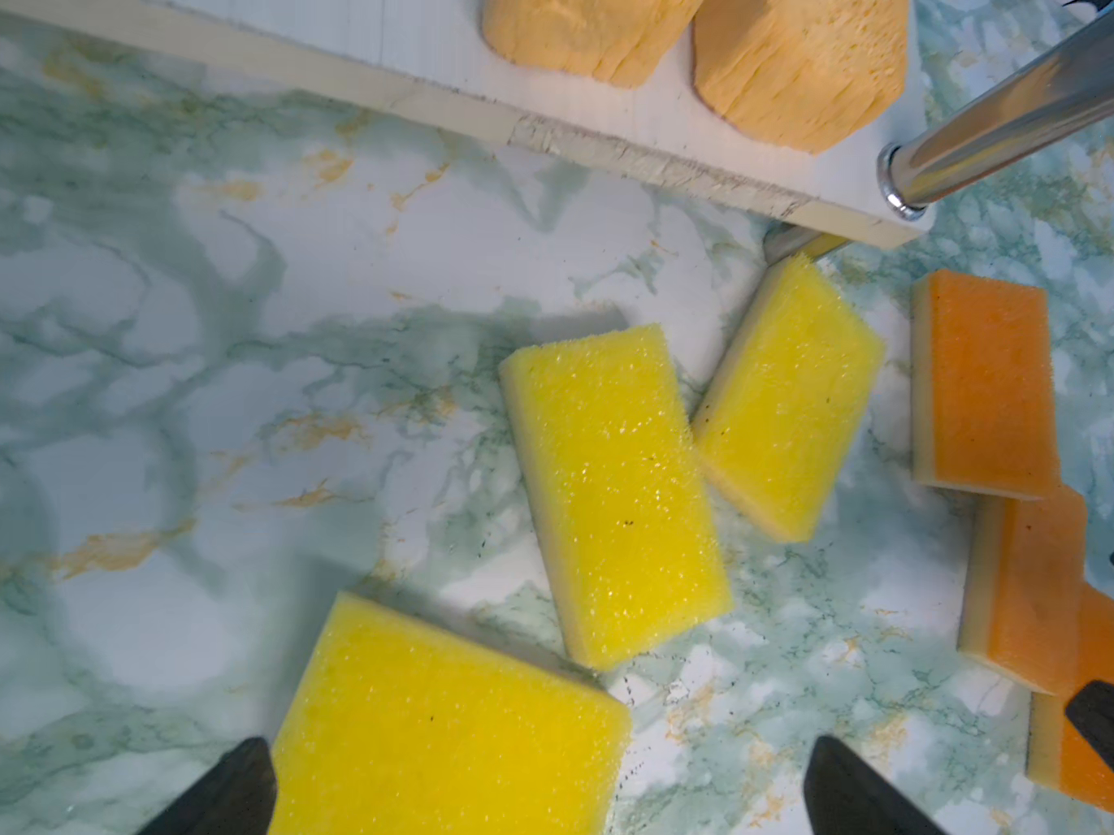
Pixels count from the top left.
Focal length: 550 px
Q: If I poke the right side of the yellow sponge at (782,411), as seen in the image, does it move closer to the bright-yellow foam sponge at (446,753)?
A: yes
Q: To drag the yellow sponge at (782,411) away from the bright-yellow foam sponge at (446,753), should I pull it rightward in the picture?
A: yes
